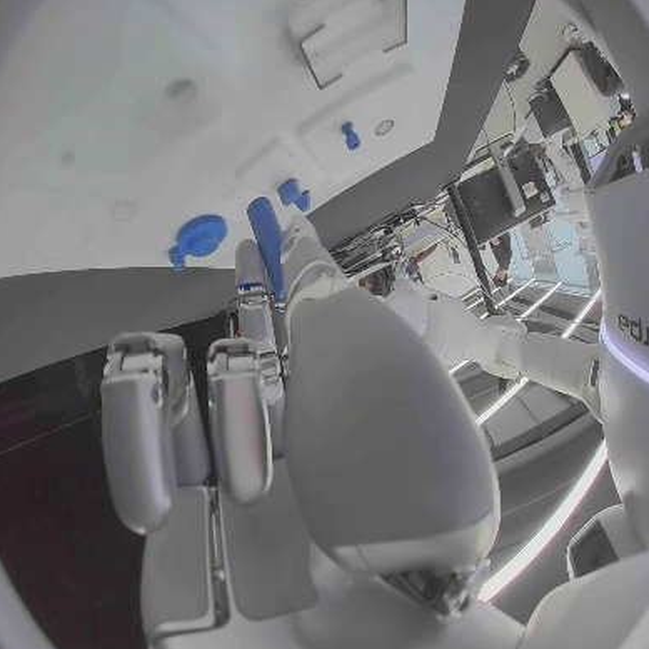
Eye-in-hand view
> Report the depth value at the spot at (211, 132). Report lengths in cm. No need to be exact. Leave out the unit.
13
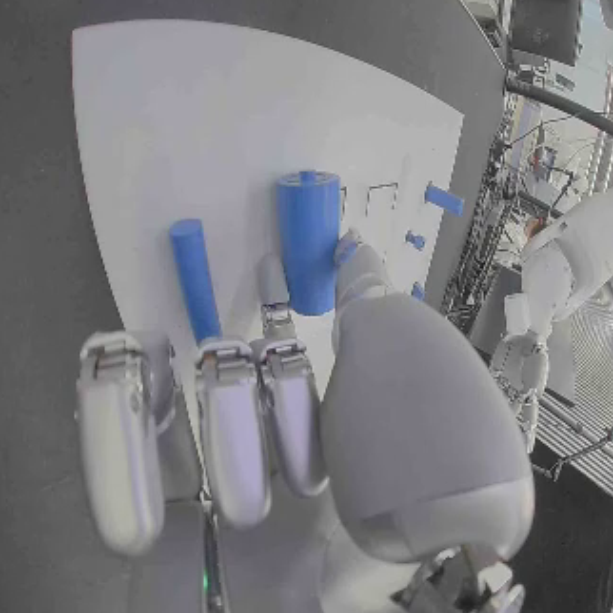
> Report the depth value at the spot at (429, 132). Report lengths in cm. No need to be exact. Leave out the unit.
22
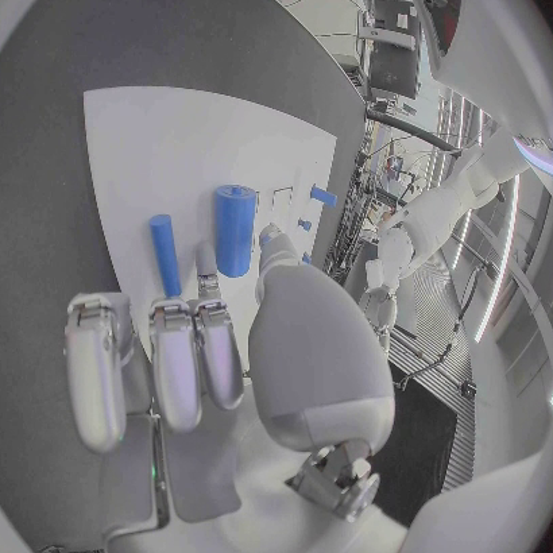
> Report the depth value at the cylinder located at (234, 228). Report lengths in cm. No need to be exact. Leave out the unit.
13
